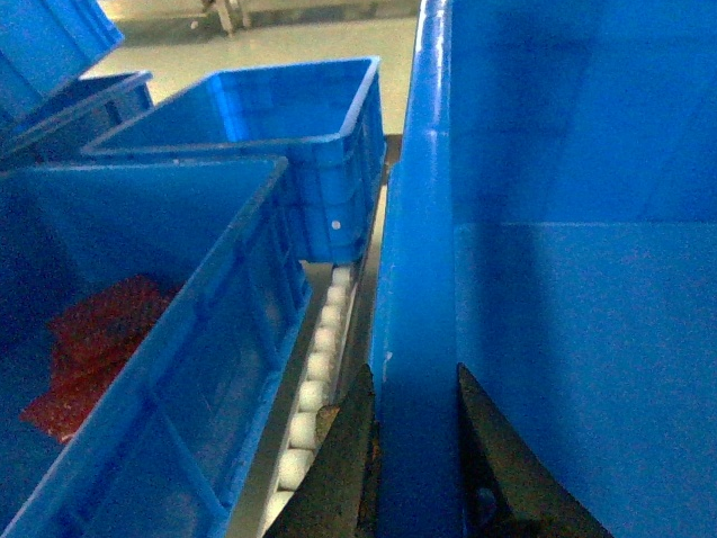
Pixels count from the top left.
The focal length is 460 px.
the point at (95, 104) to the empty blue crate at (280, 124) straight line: 12.4 in
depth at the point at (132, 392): 9.0 in
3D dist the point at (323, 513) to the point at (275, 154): 18.3 in
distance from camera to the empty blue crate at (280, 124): 35.7 in
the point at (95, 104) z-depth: 30.3 in
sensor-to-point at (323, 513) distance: 2.5 in
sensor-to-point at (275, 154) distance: 19.4 in
